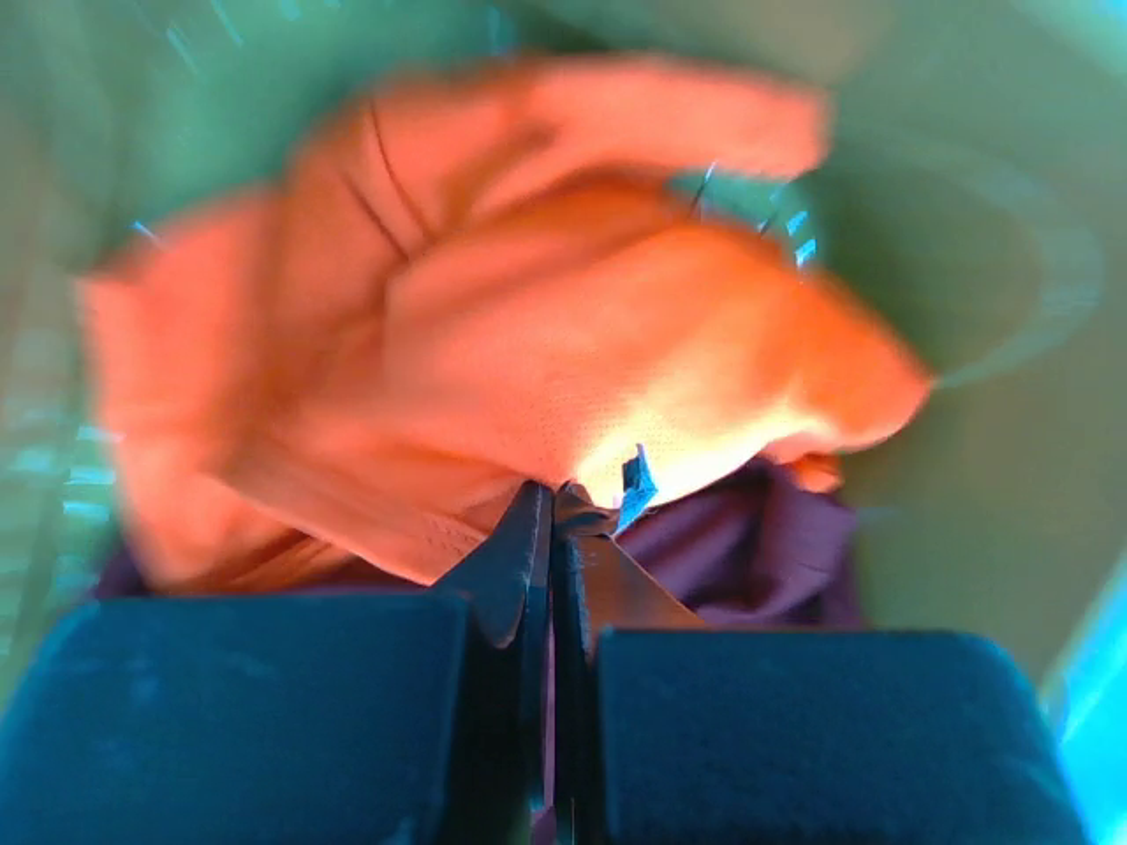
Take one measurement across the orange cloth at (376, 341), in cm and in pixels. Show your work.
Real span ≈ 21.5 cm
Edge pixels: (97, 411), (771, 243)
Span in the image = √((771 - 97)² + (411 - 243)²) = 695 px
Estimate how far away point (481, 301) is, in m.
0.170
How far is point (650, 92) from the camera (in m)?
0.178
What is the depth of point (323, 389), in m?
0.194
